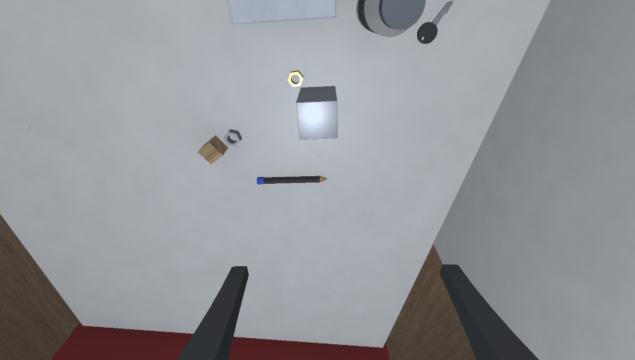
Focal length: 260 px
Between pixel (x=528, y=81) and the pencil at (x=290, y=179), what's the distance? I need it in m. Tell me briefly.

Just about 0.659 m.

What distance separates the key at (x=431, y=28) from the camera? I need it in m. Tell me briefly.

Approximately 0.278 m.

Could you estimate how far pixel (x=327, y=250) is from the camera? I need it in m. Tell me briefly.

That's 0.472 m.

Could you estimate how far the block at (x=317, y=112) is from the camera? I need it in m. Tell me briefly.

Somewhere near 0.270 m.

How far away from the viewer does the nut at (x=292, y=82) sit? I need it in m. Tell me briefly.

0.308 m from the camera.

